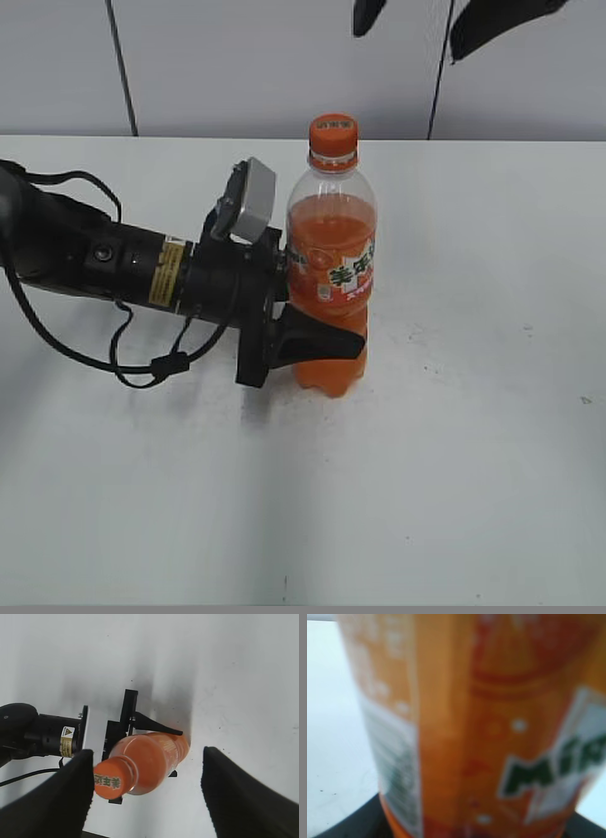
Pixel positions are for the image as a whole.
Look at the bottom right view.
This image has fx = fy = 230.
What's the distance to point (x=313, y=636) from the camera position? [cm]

43.5 centimetres

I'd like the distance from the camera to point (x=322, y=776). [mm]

186 millimetres

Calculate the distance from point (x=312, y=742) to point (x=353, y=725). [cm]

3.9 centimetres

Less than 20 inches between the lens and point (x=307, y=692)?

yes

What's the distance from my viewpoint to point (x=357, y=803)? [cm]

16.8 centimetres

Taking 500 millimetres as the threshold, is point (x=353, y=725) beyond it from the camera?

no

